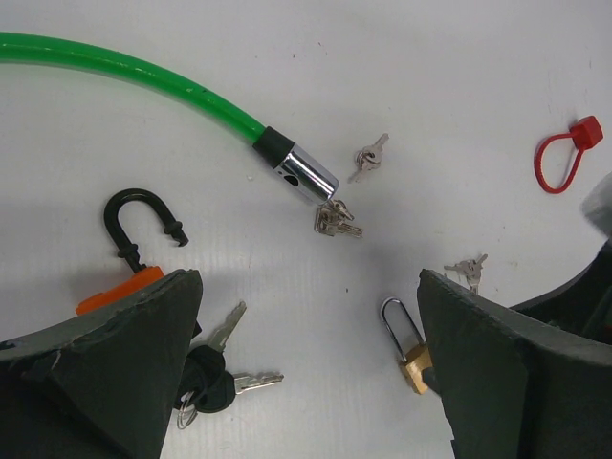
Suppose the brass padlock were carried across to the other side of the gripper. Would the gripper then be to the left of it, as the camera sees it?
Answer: no
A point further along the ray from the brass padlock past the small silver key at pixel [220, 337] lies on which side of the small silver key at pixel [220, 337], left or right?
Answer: left
